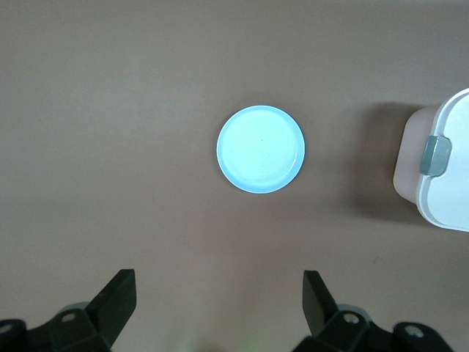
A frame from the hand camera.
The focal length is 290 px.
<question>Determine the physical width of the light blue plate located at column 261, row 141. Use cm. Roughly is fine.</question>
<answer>19 cm</answer>
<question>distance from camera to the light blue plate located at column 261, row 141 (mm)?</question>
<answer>613 mm</answer>
